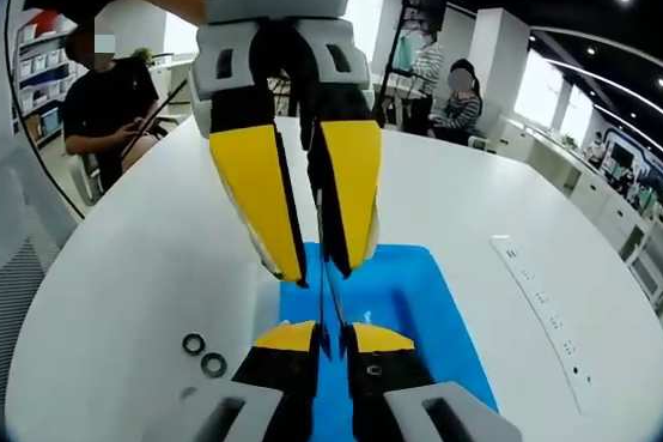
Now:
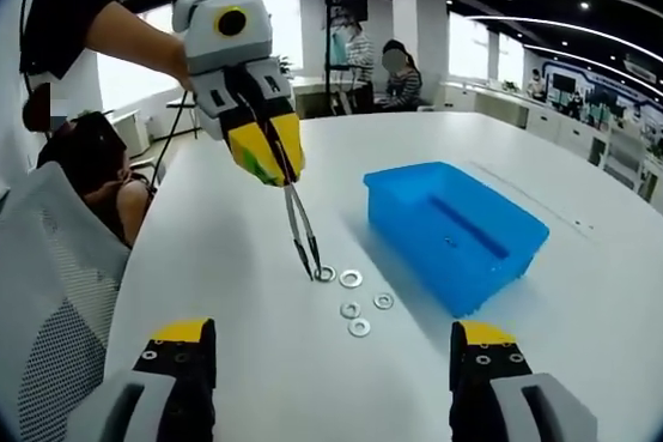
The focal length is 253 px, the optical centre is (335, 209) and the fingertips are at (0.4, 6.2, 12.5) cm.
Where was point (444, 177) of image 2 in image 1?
[423, 271]
